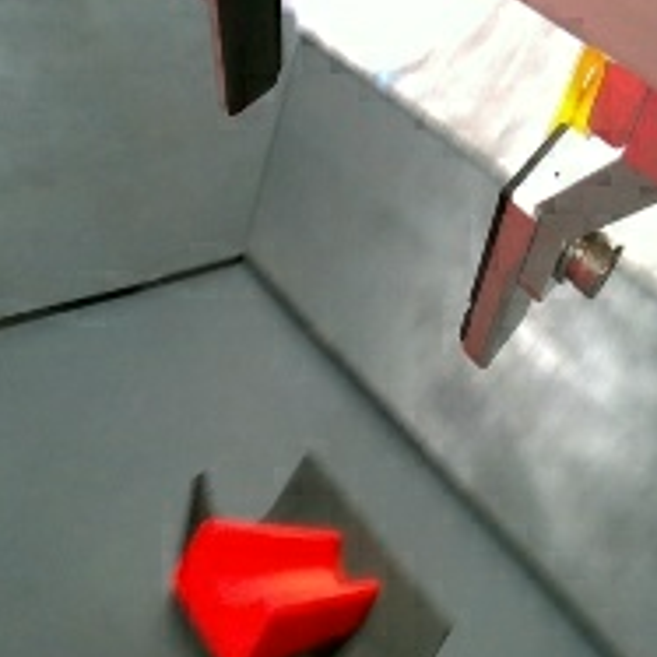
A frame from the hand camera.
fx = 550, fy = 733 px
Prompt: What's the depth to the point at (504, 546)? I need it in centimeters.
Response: 42.9

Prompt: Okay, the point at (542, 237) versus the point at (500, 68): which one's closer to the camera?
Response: point at (542, 237)

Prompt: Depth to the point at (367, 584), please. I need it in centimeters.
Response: 31.8

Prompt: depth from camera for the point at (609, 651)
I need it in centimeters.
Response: 39.1

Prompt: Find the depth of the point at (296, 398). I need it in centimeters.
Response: 46.0

